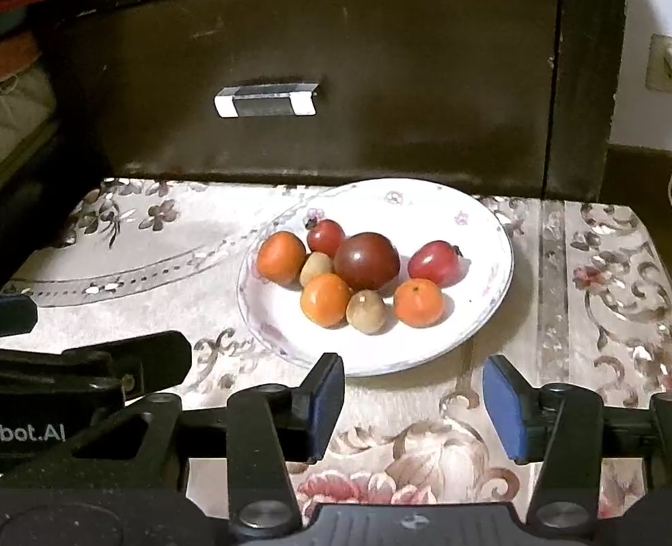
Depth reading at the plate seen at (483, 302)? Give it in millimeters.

Approx. 297 millimeters

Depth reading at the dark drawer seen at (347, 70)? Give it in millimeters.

Approx. 368 millimeters

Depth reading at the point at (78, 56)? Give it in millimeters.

Approx. 434 millimeters

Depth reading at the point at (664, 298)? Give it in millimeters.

Approx. 292 millimeters

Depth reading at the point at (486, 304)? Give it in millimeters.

Approx. 286 millimeters

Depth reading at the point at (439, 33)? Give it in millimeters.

Approx. 325 millimeters

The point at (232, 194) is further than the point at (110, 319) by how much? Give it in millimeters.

Approx. 86 millimeters

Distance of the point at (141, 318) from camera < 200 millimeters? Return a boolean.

False

